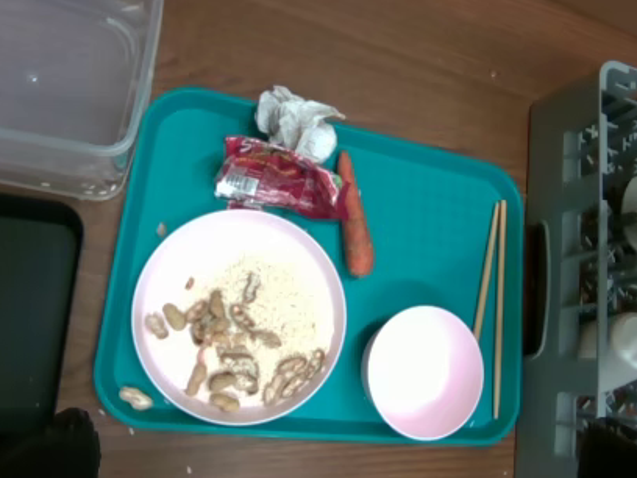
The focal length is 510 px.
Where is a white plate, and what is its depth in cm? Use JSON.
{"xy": [194, 253], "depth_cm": 44.4}
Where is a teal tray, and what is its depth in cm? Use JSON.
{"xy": [430, 188], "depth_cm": 55.6}
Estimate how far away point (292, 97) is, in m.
0.463
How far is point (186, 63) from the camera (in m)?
0.489
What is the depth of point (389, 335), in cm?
48.2
